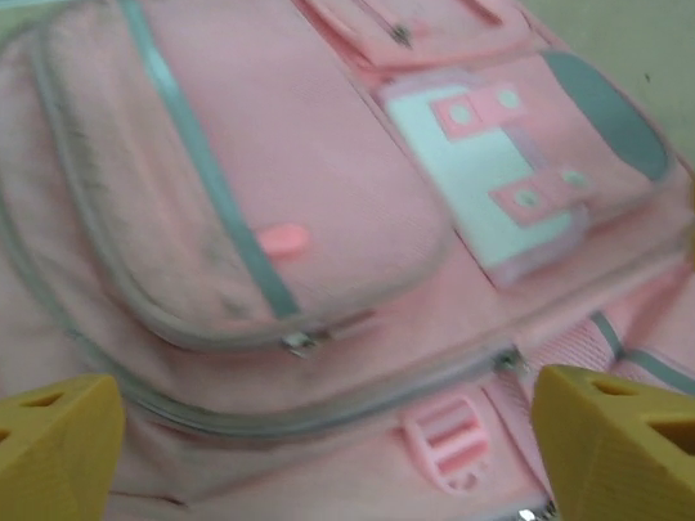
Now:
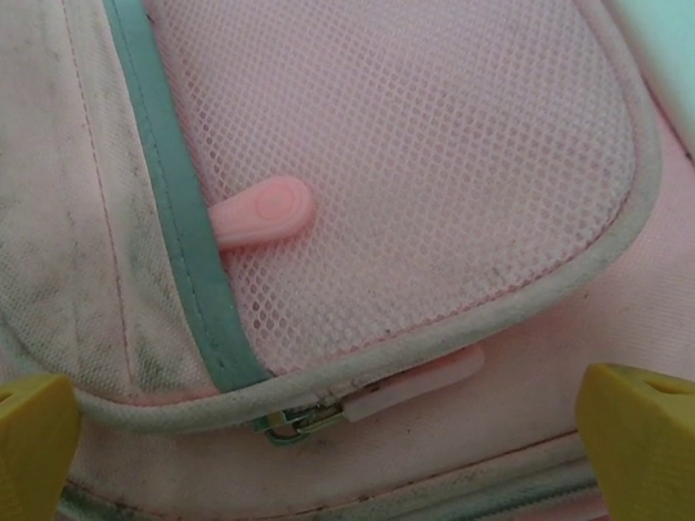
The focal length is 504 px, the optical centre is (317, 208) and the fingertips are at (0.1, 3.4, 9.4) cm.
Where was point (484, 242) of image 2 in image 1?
[388, 254]
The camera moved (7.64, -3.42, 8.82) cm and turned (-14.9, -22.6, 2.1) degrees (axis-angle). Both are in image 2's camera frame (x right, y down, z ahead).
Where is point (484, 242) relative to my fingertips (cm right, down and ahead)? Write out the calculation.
Match in image 1: (388, 254)
Lens distortion: small
Without the rotation = (388, 254) rotated by (14.9, 22.6, -2.1) degrees = (618, 110)
Shift in x = 618 - 484 = 134 px
Pixels from centre = 618 - 317 = 301 px
Depth = (focal length × move right - pixels from centre × move ahead) / shift = (504 × 7.64 - 301 × 8.82) / 134 = (3850.56 - 2654.82) / 134 = 1195.74 / 134 = 8.9 cm
Right of the camera = (x - centre x) × depth / focal length = (484 - 317) × 8.9 / 504 = 2.9 cm
Down from the camera = (y - centre y) × depth / focal length = (242 - 208) × 8.9 / 504 = 0.6 cm
From the fingertips = (right, down, depth) - fingertips = (2.9, 0.6, 8.9) - (0.1, 3.4, 9.4) = (2.8, -2.8, -0.5) cm
Between the fingers? no
